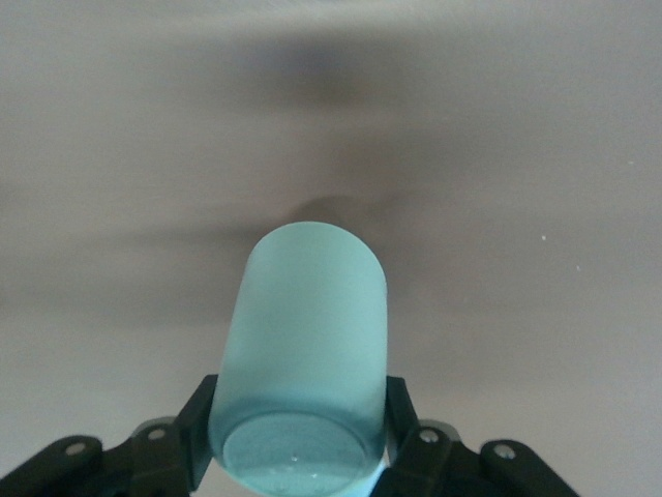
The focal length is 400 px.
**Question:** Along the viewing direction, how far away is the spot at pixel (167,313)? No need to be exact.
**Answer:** 254 mm

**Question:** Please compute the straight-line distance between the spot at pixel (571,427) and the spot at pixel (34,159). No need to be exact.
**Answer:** 390 mm

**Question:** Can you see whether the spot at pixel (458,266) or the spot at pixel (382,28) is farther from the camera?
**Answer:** the spot at pixel (458,266)

